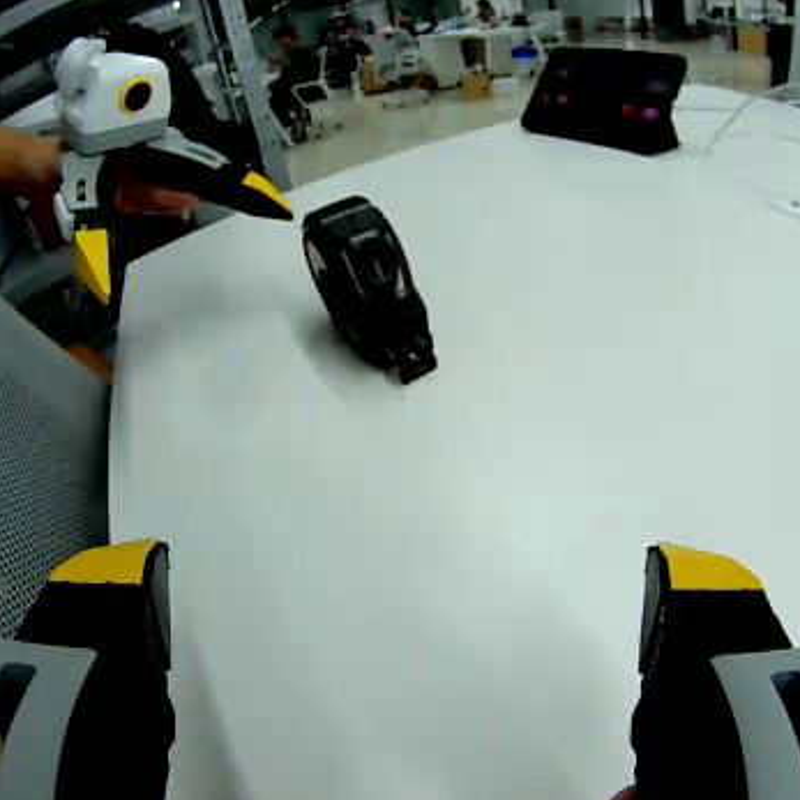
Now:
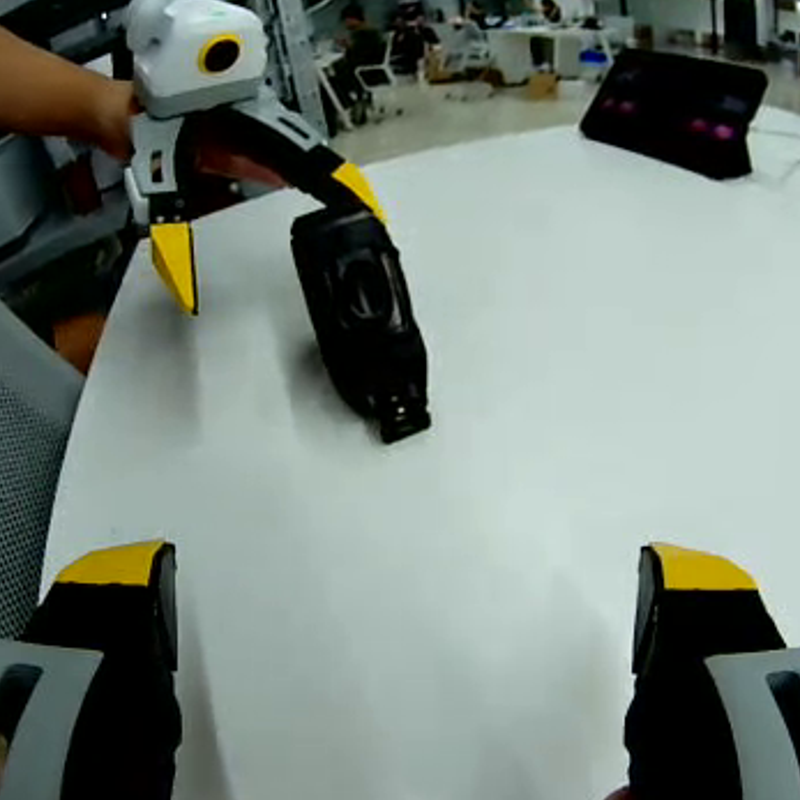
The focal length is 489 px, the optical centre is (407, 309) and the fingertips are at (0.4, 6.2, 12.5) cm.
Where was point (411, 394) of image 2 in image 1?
[419, 343]
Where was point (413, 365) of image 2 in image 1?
[418, 321]
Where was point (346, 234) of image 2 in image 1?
[354, 220]
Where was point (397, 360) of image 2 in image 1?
[404, 319]
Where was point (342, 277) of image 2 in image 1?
[358, 252]
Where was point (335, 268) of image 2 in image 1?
[351, 246]
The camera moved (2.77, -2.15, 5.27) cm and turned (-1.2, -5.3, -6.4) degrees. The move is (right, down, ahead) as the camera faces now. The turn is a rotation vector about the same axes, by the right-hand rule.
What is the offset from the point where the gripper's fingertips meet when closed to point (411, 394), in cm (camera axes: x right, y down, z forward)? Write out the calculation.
Match in image 1: (419, 343)
Lens distortion: small
With the camera's turn undone = (419, 343) rotated by (1.2, 5.3, 6.4) degrees = (461, 337)
Parallax in y = 337 - 394 = -57 px
Pixels from centre = 337 - 309 = 28 px
Depth = (focal length * move down - pixels from centre * move ahead) / parallax = (489 * (-2.15) - 28 * 5.27) / (-57) = (-1051.35 - 147.56) / (-57) = -1198.91 / (-57) = 21.0 cm
Right of the camera = (x - centre x) * depth / focal length = (411 - 407) * 21.0 / 489 = 0.2 cm
Down from the camera = (y - centre y) * depth / focal length = (394 - 309) * 21.0 / 489 = 3.7 cm
Offset = (right, down, depth) - fingertips = (0.2, 3.7, 21.0) - (0.4, 6.2, 12.5) = (-0.2, -2.5, 8.5) cm
Between the fingers? no
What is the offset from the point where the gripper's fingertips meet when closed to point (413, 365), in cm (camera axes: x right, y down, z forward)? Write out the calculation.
Match in image 1: (418, 321)
Lens distortion: small
With the camera's turn undone = (418, 321) rotated by (1.2, 5.3, 6.4) degrees = (463, 315)
Parallax in x = 463 - 413 = 50 px
Pixels from centre = 463 - 407 = 56 px
Depth = (focal length * move right - pixels from centre * move ahead) / parallax = (489 * 2.77 - 56 * 5.27) / 50 = (1354.53 - 295.12) / 50 = 1059.41 / 50 = 21.2 cm
Right of the camera = (x - centre x) * depth / focal length = (413 - 407) * 21.2 / 489 = 0.3 cm
Down from the camera = (y - centre y) * depth / focal length = (365 - 309) * 21.2 / 489 = 2.4 cm
Offset = (right, down, depth) - fingertips = (0.3, 2.4, 21.2) - (0.4, 6.2, 12.5) = (-0.1, -3.8, 8.7) cm
Between the fingers? no
